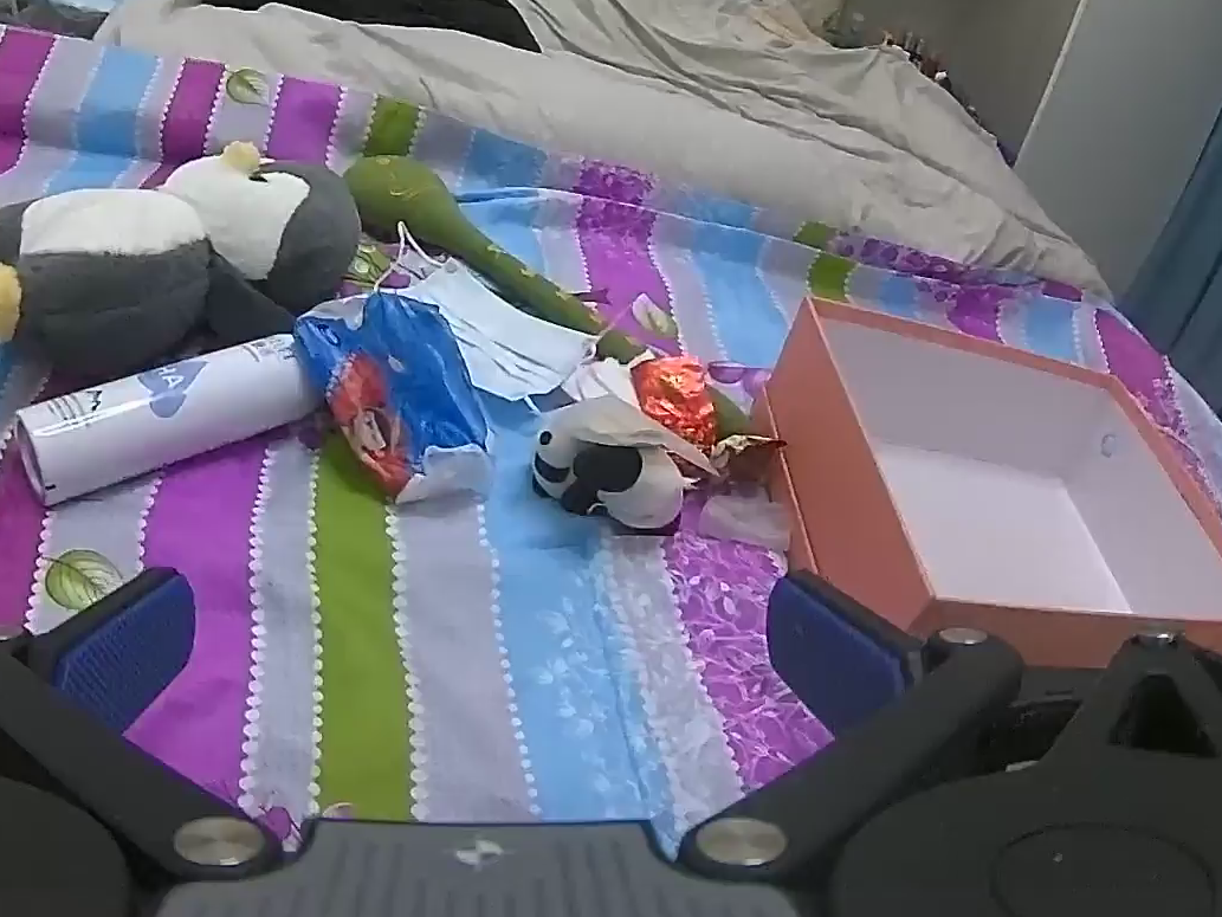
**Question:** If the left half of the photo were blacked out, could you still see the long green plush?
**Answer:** no

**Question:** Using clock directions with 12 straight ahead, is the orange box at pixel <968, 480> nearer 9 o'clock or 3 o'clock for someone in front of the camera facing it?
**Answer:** 9 o'clock

